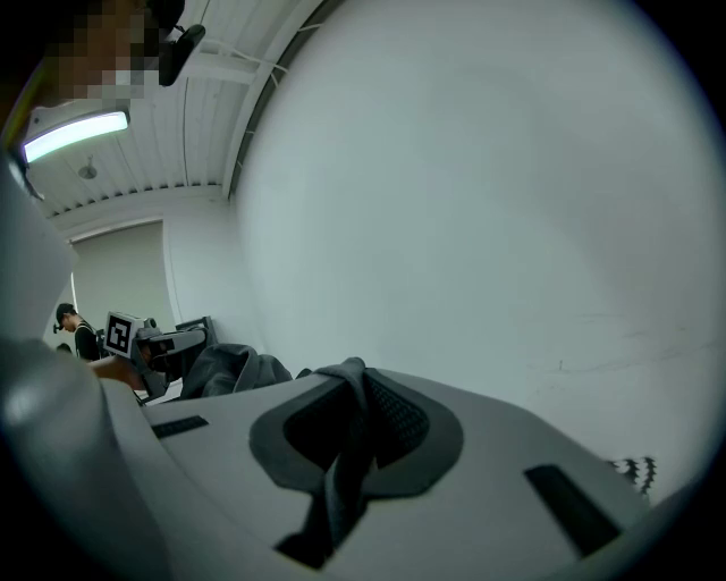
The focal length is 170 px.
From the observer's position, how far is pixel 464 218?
1.017ft

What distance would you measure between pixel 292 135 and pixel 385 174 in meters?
0.721

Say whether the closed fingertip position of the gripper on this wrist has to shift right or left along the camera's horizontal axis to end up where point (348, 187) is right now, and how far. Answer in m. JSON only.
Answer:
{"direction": "left", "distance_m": 0.045}

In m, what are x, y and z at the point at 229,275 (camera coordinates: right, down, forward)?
(-1.853, -0.118, 1.985)

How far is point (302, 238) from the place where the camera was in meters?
0.763

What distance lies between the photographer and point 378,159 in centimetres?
41.3

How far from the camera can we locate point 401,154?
0.367m

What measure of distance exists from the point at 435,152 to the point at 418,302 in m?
0.360

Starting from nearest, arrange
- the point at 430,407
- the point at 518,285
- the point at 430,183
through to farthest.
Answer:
the point at 430,407
the point at 518,285
the point at 430,183

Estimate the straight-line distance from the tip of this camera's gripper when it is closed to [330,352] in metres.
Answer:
0.733

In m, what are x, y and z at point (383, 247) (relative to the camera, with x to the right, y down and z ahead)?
(0.053, -0.100, 0.465)

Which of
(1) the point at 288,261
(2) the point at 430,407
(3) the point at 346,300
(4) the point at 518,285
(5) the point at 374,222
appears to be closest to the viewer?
(2) the point at 430,407

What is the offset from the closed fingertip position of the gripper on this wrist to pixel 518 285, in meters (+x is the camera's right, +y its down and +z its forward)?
(0.301, -0.050, 0.154)

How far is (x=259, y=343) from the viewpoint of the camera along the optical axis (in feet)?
6.925

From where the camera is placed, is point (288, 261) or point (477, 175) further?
point (288, 261)

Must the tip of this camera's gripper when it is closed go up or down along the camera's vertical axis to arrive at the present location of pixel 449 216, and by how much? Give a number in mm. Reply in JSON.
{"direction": "up", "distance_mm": 198}

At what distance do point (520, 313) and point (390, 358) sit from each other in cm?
38.0

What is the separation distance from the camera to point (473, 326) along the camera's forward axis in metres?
0.335

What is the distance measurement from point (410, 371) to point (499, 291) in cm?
33.7

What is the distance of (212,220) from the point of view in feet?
6.155

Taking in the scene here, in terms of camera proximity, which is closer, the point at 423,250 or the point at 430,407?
the point at 430,407

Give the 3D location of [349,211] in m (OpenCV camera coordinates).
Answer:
(-0.048, -0.233, 0.525)

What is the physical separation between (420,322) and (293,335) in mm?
943

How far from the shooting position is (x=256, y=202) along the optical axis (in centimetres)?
121.3

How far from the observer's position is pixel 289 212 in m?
0.816

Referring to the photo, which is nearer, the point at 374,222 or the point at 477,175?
the point at 477,175

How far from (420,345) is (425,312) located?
9.9 centimetres
